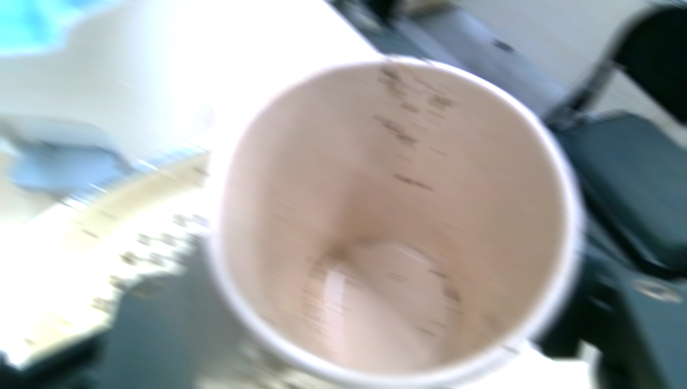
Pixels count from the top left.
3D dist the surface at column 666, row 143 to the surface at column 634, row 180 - 21.8 centimeters.
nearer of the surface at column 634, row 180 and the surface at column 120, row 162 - The surface at column 120, row 162.
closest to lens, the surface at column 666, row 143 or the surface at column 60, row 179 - The surface at column 60, row 179.
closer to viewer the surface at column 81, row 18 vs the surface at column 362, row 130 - The surface at column 362, row 130.
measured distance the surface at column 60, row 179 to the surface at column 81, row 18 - 14.0 centimeters.
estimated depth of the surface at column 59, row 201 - 28.3 centimeters.
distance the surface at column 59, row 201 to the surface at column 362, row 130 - 29.6 centimeters.
